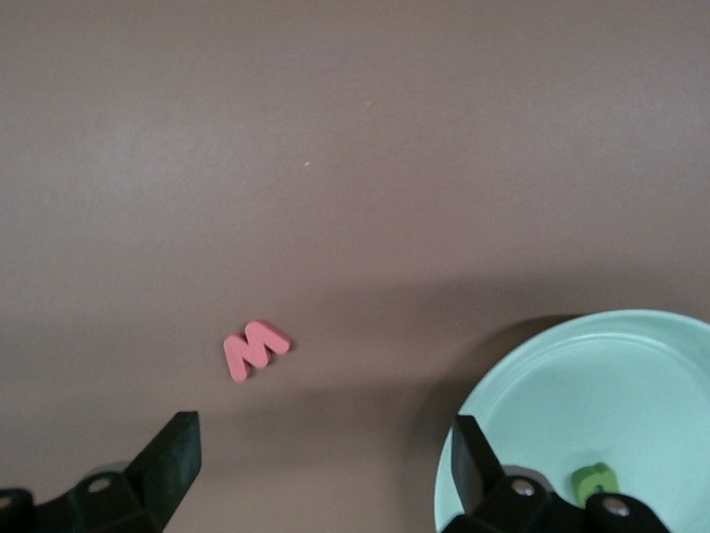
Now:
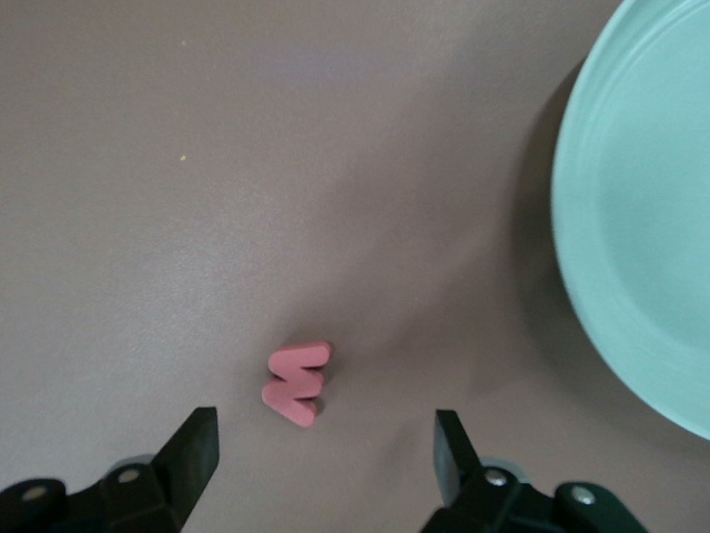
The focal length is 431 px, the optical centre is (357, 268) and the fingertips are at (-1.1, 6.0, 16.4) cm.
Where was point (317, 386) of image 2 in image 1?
[264, 362]
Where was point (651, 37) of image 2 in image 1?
[606, 337]
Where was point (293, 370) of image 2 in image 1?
[257, 341]
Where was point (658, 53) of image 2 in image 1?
[601, 348]
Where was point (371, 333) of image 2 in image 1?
[315, 360]
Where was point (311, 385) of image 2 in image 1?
[260, 359]
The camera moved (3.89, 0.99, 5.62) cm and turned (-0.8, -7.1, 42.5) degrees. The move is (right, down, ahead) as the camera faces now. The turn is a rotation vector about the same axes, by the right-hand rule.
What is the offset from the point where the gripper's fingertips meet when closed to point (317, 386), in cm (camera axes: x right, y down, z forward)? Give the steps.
Match in image 1: (264, 362)
Lens distortion: small
Corrected for the turn = (264, 362) rotated by (0.8, 7.1, -42.5) degrees = (398, 374)
Shift in x = 398 - 317 = 81 px
Pixels from centre = 398 - 357 = 41 px
Depth = (focal length · move right - pixels from centre · move ahead) / shift = (431 · 3.89 - 41 · 5.62) / 81 = (1676.59 - 230.42) / 81 = 1446.17 / 81 = 17.9 cm
Right of the camera = (x - centre x) · depth / focal length = (317 - 357) · 17.9 / 431 = -1.7 cm
Down from the camera = (y - centre y) · depth / focal length = (386 - 268) · 17.9 / 431 = 4.9 cm
From the fingertips = (right, down, depth) - fingertips = (-1.7, 4.9, 17.9) - (-1.1, 6.0, 16.4) = (-0.6, -1.1, 1.5) cm
Between the fingers? no
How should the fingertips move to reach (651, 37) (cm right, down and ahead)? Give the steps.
Match in image 1: (606, 337)
Lens distortion: small
Corrected for the turn = (606, 337) rotated by (0.8, 7.1, -42.5) degrees = (656, 115)
Shift in y = 115 - 37 = 78 px
Pixels from centre = 115 - 268 = -153 px
Depth = (focal length · move down - pixels from centre · move ahead) / shift = (431 · 0.99 - (-153) · 5.62) / 78 = (426.69 - (-859.86)) / 78 = 1286.55 / 78 = 16.5 cm
Right of the camera ≈ 11.4 cm
Down from the camera ≈ -9.0 cm
From the fingertips = (right, down, depth) - fingertips = (11.4, -9.0, 16.5) - (-1.1, 6.0, 16.4) = (12.5, -15.0, 0.1) cm
Between the fingers? no
